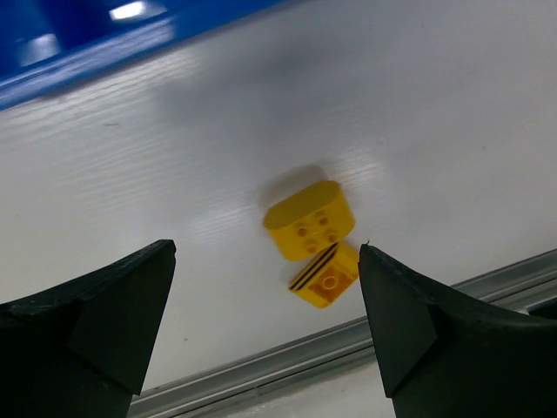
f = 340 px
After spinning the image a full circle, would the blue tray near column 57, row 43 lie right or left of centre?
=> left
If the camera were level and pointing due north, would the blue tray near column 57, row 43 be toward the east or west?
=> west
